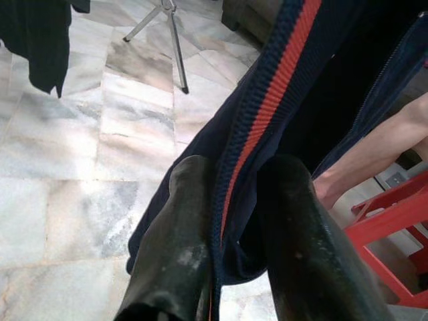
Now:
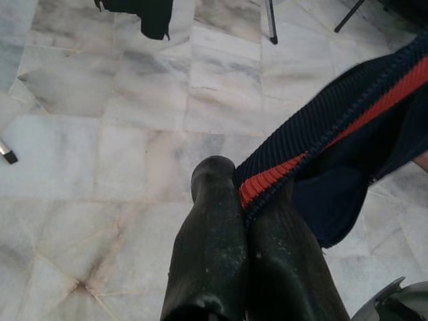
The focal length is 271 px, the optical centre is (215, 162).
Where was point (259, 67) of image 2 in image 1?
[171, 115]
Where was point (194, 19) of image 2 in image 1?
[106, 65]
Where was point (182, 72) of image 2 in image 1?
[92, 118]
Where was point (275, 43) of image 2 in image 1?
[187, 93]
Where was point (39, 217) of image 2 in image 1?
out of view
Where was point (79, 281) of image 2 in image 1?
out of view
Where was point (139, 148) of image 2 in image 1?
[38, 201]
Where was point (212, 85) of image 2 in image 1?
[125, 132]
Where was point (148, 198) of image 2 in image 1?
[48, 260]
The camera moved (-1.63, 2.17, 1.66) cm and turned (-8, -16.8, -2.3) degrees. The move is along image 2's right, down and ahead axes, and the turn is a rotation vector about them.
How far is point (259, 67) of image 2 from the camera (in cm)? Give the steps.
In image 1: (171, 115)
Lens distortion: small
Corrected for the turn = (171, 115) rotated by (8, 16.8, 2.3) degrees = (254, 75)
Parallax in y = 75 - 67 = 8 px, too small to triangulate
Depth ≈ 104.8 cm
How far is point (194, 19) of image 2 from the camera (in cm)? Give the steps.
In image 1: (106, 65)
Lens distortion: small
Corrected for the turn = (106, 65) rotated by (8, 16.8, 2.3) degrees = (192, 25)
Parallax in y = 25 - 19 = 6 px, too small to triangulate
Depth ≈ 114.0 cm
